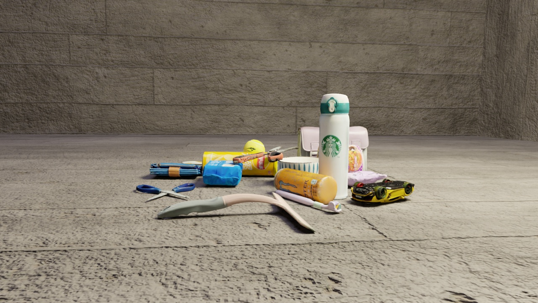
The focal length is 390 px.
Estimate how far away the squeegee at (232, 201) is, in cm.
68.8
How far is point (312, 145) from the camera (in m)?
1.083
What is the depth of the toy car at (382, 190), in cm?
81.3
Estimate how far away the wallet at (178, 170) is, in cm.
108.4
